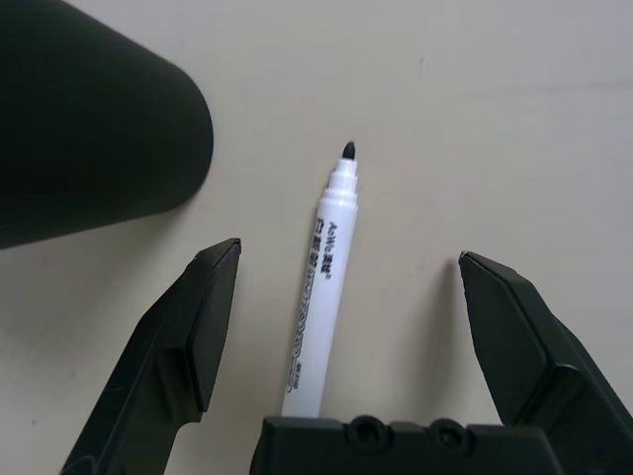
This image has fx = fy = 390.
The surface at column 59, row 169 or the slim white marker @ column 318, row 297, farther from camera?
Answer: I think the slim white marker @ column 318, row 297.
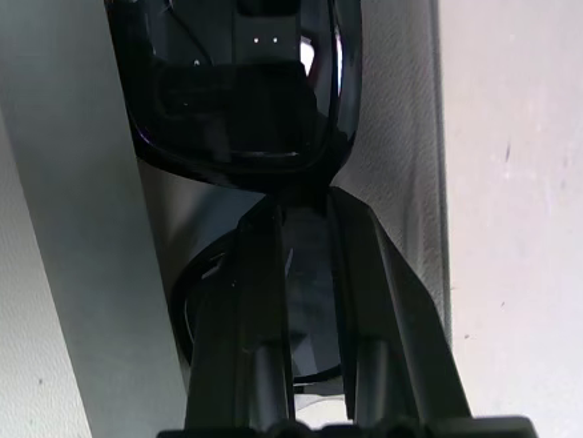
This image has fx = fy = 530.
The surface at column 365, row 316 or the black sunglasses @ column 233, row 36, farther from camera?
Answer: I think the black sunglasses @ column 233, row 36.
